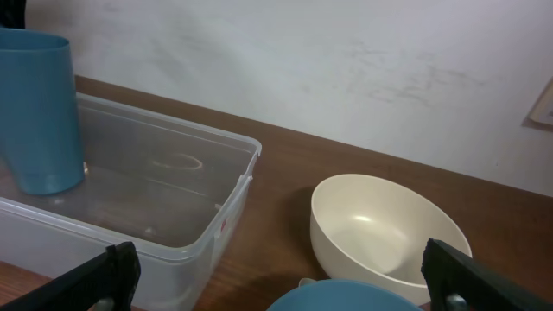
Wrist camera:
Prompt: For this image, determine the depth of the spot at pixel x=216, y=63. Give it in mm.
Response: Roughly 611 mm from the viewpoint.

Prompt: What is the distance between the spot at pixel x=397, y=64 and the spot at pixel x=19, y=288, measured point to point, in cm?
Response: Roughly 60.7 cm.

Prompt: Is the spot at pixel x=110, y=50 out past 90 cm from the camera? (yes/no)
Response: No.

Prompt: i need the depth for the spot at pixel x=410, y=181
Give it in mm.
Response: Estimated at 527 mm.

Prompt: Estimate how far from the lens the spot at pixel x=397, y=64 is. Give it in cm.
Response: Somewhere near 52.8 cm.

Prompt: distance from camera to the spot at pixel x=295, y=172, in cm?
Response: Around 48.5 cm.

